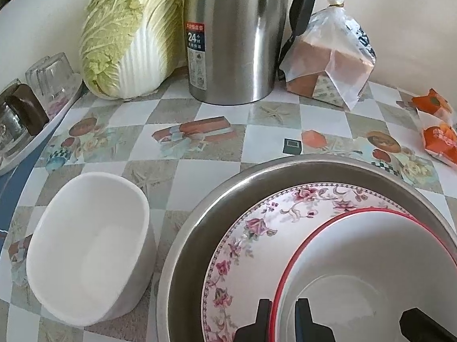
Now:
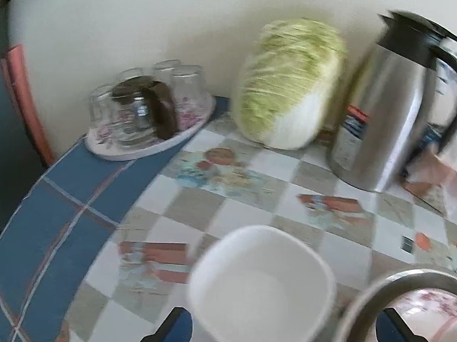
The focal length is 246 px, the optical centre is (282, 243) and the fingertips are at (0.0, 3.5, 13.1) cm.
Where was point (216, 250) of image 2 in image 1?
[42, 220]
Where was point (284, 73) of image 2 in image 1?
[109, 22]
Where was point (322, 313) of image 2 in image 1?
[139, 246]
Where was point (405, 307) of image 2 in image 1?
[270, 215]
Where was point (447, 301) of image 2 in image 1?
[345, 197]
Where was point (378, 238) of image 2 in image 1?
[249, 147]
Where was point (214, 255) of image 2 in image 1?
[40, 226]
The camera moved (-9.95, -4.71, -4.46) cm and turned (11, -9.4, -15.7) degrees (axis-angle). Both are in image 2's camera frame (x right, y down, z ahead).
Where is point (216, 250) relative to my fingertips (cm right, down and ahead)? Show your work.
Same point in image 1: (42, 220)
Lens distortion: too large to triangulate
Estimated depth ~ 20.6 cm
Right of the camera = (x - centre x) * depth / focal length = (216 - 282) * 20.6 / 246 = -5.5 cm
Down from the camera = (y - centre y) * depth / focal length = (250 - 243) * 20.6 / 246 = 0.6 cm
From the fingertips = (right, down, depth) - fingertips = (-5.5, 0.6, 20.6) - (0.0, 3.5, 13.1) = (-5.5, -2.9, 7.5) cm
Between the fingers? no
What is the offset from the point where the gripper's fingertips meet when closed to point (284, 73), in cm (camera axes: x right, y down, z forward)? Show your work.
Same point in image 1: (109, 22)
Lens distortion: too large to triangulate
Estimated depth ~ 24.8 cm
Right of the camera ~ 0.3 cm
Down from the camera ~ -20.8 cm
From the fingertips = (right, down, depth) - fingertips = (0.3, -20.8, 24.8) - (0.0, 3.5, 13.1) = (0.3, -24.3, 11.7) cm
Between the fingers? no
